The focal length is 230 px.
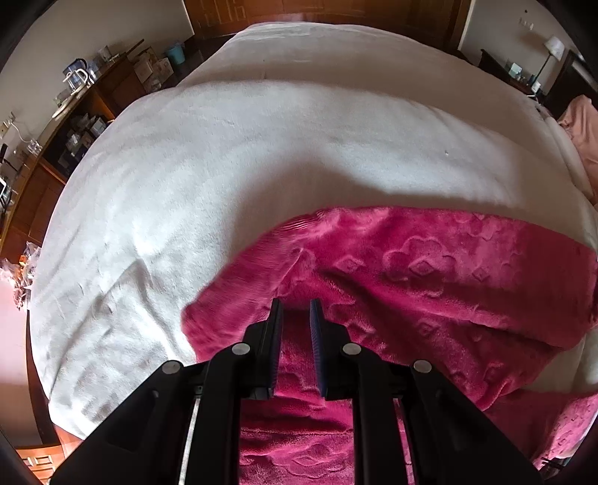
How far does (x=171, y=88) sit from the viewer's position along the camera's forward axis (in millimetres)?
329

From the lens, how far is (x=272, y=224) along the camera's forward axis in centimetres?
24.2

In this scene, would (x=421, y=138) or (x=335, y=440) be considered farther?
(x=421, y=138)

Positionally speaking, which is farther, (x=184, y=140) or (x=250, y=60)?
(x=250, y=60)

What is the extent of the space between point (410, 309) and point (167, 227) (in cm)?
29.1

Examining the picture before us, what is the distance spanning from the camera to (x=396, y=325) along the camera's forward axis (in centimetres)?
19.3

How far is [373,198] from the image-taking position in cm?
23.4

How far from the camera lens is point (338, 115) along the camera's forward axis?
0.870ft

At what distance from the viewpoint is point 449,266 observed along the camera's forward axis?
205mm

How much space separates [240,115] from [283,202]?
0.499ft

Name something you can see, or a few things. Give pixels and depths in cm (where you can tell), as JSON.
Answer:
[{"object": "pink pillow", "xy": [582, 130]}, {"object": "white bed cover", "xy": [262, 149], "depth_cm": 26.0}, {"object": "lamp", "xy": [553, 45]}, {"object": "magenta fleece pants", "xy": [429, 275], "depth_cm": 20.5}]

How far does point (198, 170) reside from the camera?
0.261m

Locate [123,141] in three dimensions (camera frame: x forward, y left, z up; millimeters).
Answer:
(292, 305, 184)

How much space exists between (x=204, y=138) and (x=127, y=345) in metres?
0.306

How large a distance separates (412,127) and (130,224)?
0.409m

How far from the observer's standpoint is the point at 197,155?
0.870ft

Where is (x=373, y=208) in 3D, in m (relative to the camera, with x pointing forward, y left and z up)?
(0.202, -0.071, 0.034)

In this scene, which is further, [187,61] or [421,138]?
[187,61]
